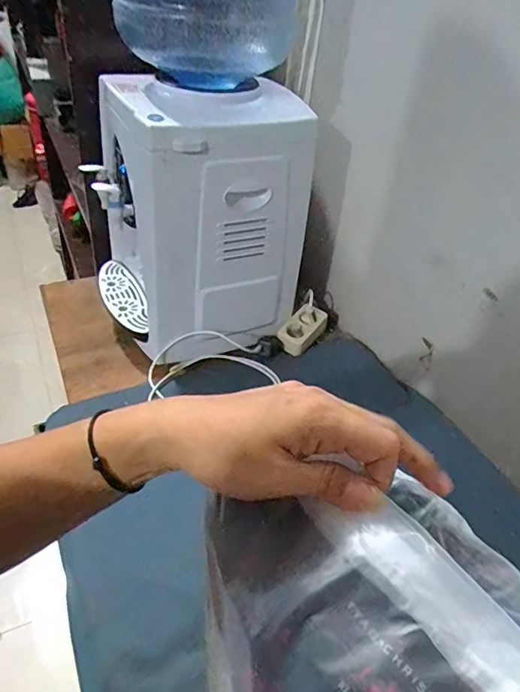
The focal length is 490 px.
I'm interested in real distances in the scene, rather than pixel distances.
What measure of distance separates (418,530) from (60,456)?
0.623 ft

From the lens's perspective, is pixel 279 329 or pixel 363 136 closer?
pixel 363 136

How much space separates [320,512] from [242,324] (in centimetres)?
68.2

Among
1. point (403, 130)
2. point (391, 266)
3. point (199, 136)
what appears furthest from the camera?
point (391, 266)

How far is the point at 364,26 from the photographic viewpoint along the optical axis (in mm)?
798

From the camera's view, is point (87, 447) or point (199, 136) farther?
point (199, 136)

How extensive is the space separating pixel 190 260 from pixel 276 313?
0.212 m

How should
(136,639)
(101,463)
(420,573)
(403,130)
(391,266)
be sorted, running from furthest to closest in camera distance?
(391,266) > (403,130) > (136,639) > (101,463) > (420,573)

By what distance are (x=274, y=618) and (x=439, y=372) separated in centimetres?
64.3

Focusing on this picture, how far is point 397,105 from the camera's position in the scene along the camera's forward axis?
784 mm

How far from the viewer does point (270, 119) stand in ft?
2.309

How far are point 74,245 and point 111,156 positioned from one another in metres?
1.395

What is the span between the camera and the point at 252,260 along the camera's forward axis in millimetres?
835

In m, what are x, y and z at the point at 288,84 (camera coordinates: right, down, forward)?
(0.059, -0.537, 1.011)

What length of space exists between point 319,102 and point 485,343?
546 mm

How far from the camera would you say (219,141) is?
0.694m

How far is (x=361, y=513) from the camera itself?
24.7cm

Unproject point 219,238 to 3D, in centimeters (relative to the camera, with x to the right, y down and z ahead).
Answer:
(-6.5, -17.0, 77.9)

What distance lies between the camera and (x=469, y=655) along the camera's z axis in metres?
0.209

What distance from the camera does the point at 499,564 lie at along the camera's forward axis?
27.6cm

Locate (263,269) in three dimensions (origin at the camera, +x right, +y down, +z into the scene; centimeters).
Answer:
(0.6, -13.3, 85.9)

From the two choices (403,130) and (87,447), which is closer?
(87,447)

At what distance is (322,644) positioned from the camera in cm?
22.2
